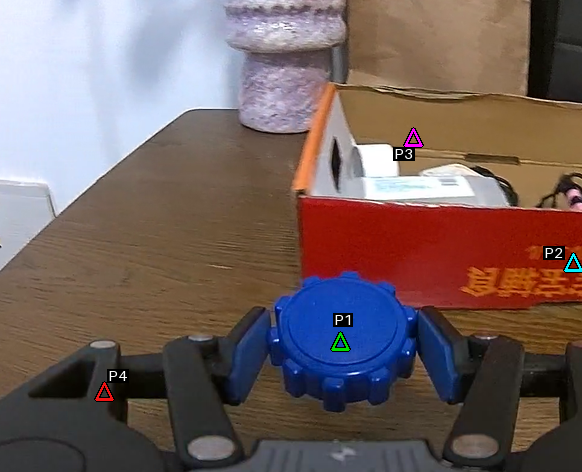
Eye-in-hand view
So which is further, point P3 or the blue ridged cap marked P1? Point P3
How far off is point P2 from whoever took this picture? Roughly 20.9 centimeters
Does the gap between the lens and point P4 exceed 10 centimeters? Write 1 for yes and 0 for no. 0
